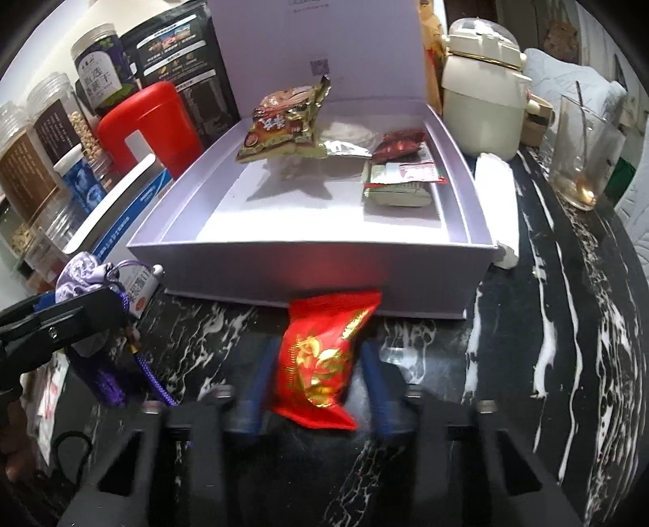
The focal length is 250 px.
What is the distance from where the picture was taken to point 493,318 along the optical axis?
0.121 meters

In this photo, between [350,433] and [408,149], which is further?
[408,149]

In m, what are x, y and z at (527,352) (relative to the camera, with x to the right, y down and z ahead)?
(0.121, 0.044, 0.103)

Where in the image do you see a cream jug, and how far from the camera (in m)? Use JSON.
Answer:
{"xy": [479, 101], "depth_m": 0.156}

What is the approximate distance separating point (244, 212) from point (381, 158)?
131 mm

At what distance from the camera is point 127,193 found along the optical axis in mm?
147

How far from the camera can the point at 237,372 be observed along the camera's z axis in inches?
5.27

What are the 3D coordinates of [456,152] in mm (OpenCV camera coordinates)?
(91, -82, 132)

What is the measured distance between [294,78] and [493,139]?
22.1cm

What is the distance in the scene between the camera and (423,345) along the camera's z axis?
4.85 inches

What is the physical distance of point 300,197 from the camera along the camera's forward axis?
0.215m

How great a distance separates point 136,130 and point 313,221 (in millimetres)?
181

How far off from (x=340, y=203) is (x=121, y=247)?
18.3 centimetres

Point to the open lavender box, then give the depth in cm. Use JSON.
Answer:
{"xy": [308, 268], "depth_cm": 11.6}

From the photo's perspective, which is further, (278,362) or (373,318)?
(373,318)

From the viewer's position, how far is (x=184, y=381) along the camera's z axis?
5.32 inches

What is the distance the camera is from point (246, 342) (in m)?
0.145

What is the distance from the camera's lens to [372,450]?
9.7 centimetres

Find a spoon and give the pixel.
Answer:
(585, 154)
